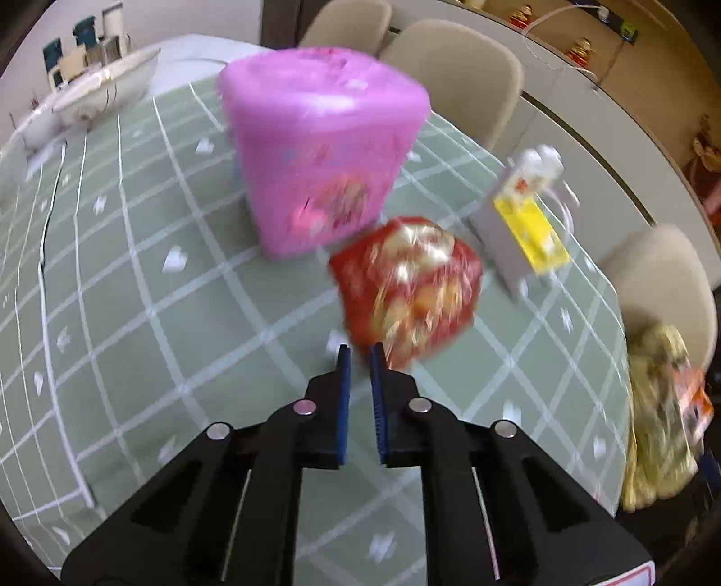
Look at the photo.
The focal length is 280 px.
* **depth margin the spot at 461,177 over the red snack packet located at 408,289 (mm):** 88
* **distance the pink box located at 316,158 to the spot at 461,177 (mm):** 173
* **the pink box located at 316,158 z distance from camera (mm):** 87
* **depth of the spot at 500,438 (mm):** 61
* **sensor-to-spot at 333,457 distance (mm):** 62
* **the spot at 542,329 camera distance (mm):** 159
* **real distance the red snack packet located at 408,289 to the spot at 366,153 (mm):** 64
* **the spot at 207,145 distance to camera (mm):** 180
